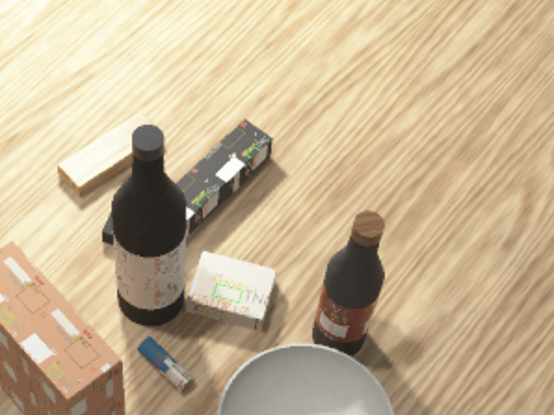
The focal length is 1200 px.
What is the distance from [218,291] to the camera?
1.334 m

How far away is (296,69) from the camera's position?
5.097 feet

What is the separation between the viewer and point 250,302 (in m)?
1.330

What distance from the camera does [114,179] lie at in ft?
4.719

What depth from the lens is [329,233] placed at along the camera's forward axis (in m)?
1.421

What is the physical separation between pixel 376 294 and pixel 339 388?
5.02 inches

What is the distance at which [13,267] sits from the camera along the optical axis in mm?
1124

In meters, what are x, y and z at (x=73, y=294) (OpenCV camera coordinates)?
(-0.231, 0.099, 1.347)

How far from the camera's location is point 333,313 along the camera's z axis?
1.255m

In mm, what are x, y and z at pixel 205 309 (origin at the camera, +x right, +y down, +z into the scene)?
(-80, 114, 1331)

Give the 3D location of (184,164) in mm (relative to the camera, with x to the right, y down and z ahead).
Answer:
(-112, -52, 1459)

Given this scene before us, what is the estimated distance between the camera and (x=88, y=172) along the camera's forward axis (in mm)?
1414

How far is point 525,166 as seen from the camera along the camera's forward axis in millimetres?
1498
